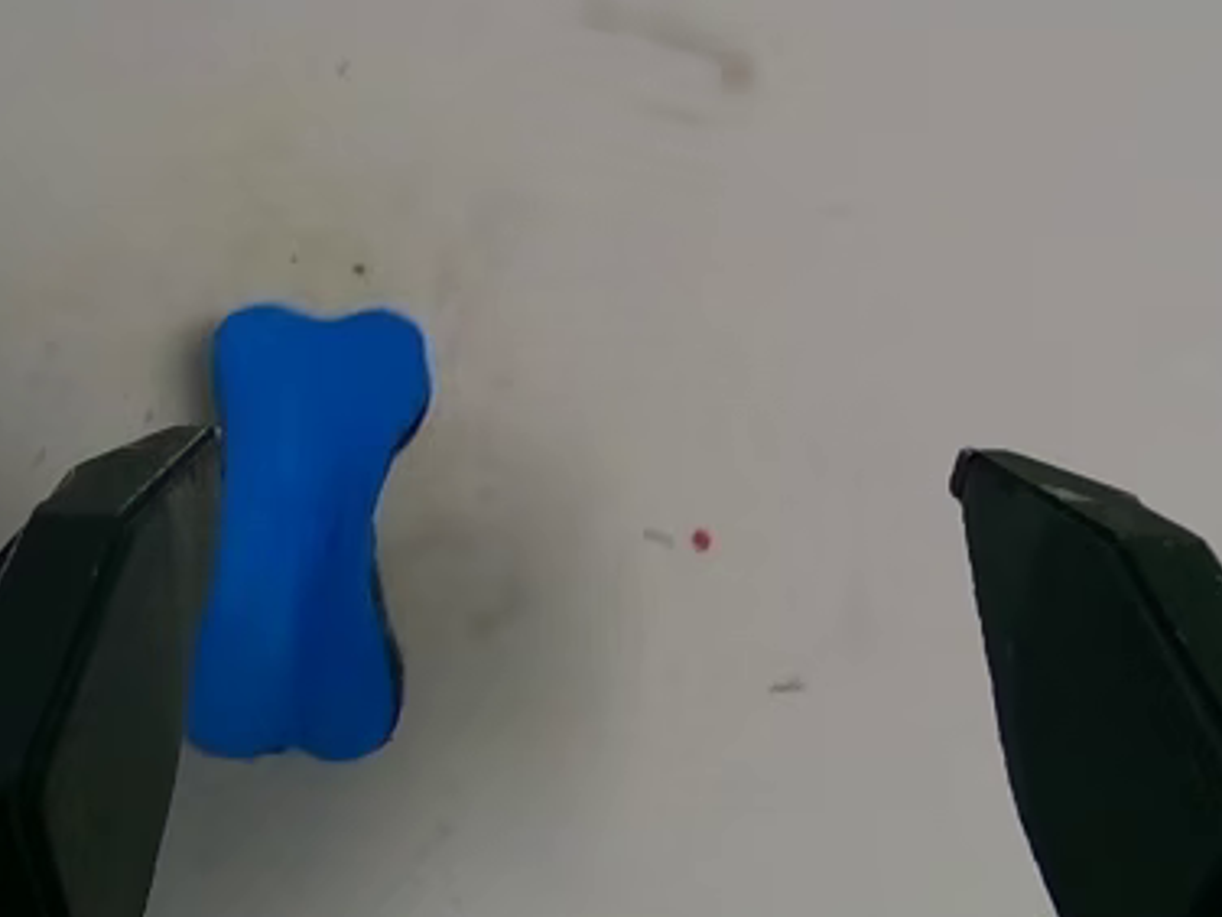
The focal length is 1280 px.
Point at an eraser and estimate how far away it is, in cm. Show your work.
Pixel: (307, 534)
Edge pixels: (294, 749), (325, 318)
Apparent span = sqrt((325 - 294)^2 + (749 - 318)^2) = 432 px
True span: about 6.2 cm
Depth = focal length * true span / apparent span = 1280 * 6.2 / 432 = 18.4 cm
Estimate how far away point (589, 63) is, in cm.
22.3
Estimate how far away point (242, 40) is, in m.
0.23
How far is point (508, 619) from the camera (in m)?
0.19
